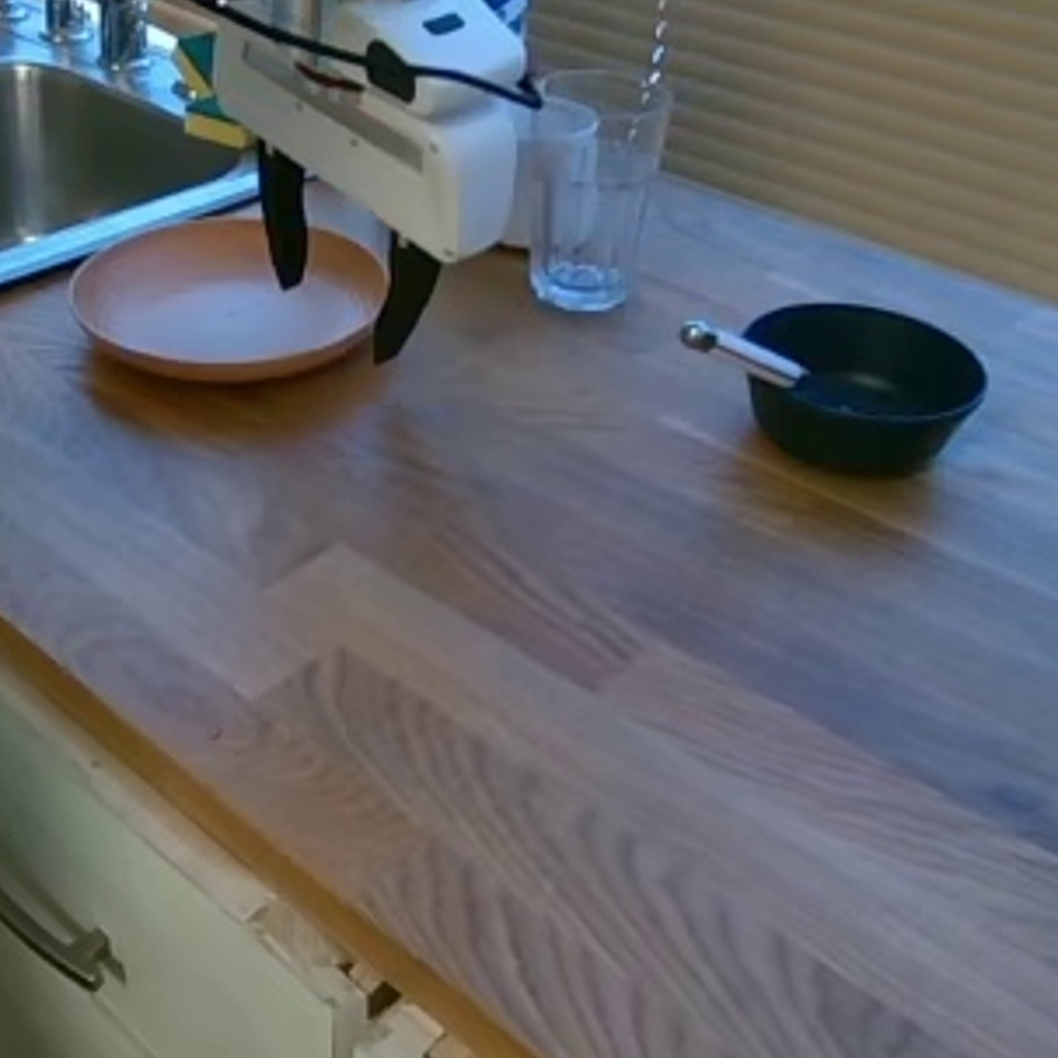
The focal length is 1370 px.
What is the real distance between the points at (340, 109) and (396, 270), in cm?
8.6
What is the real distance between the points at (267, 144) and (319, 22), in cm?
13.5
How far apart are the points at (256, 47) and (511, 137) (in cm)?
16.1
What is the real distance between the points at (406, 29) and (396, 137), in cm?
5.8
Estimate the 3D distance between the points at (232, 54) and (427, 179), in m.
0.154
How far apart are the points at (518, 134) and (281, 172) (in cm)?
16.3
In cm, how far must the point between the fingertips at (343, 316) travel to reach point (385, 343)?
5.2
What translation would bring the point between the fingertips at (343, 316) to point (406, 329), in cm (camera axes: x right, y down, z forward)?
3.4, 1.0, -4.2
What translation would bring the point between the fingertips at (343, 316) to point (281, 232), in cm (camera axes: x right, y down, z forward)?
-3.6, -4.7, -0.5
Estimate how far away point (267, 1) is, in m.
0.701
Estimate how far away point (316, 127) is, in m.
0.700
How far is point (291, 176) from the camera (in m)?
0.752
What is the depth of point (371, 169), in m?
0.677
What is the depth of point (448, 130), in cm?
61.8
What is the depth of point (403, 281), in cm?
70.5
